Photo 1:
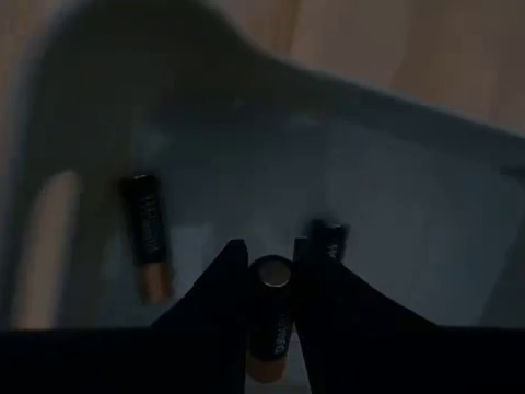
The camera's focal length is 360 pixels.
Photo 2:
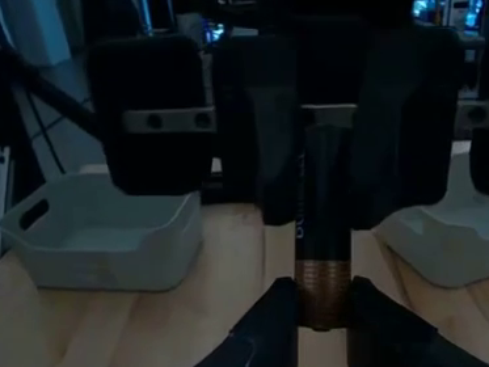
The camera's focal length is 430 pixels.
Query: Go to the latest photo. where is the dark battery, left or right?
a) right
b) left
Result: a) right
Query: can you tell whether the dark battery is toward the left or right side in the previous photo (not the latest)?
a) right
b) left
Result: b) left
